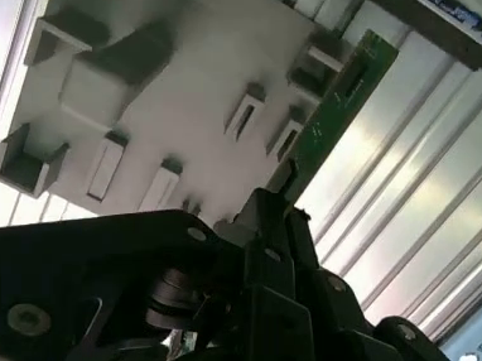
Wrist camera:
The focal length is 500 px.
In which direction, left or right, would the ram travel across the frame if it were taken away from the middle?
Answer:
right
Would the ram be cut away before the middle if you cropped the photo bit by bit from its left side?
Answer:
no
